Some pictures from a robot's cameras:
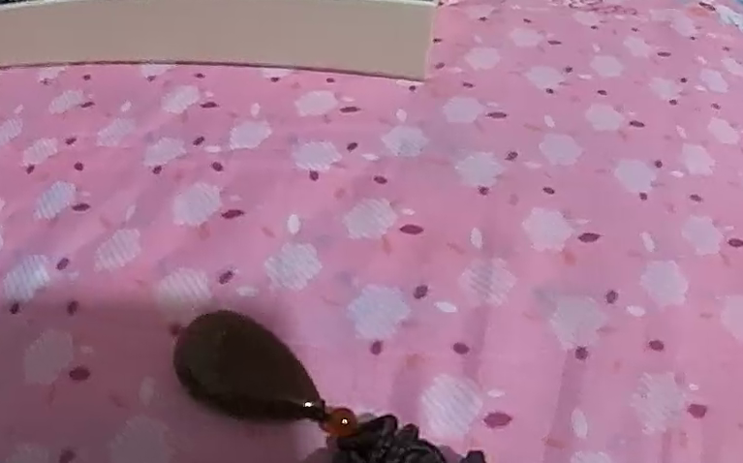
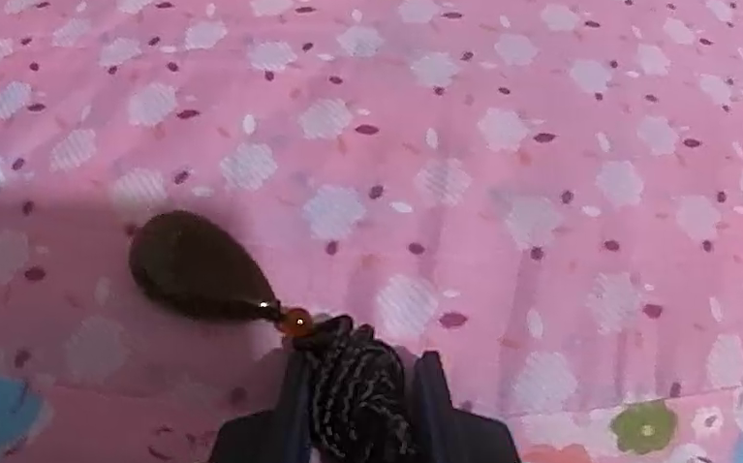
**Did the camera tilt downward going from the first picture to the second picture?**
yes

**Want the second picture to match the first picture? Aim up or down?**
up

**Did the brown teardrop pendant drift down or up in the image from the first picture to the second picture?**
up

